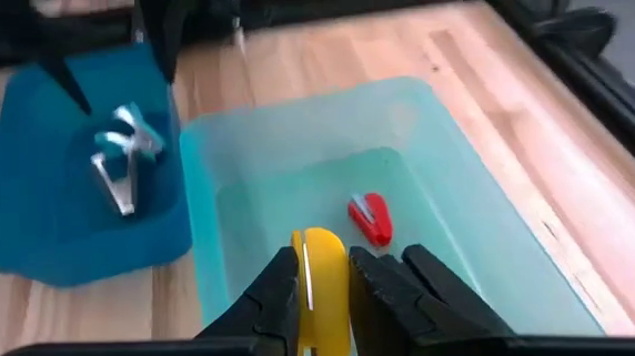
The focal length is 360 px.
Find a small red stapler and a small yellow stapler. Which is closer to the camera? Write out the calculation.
Small red stapler: pixel (371, 217), depth ≈ 26.8 cm
Small yellow stapler: pixel (318, 261), depth ≈ 9.8 cm
Depths: 9.8 < 26.8
Closer: small yellow stapler
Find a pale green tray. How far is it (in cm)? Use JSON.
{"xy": [431, 122], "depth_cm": 26.5}
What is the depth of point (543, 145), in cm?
31.9
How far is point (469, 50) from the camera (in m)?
0.40
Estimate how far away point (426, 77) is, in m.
0.38
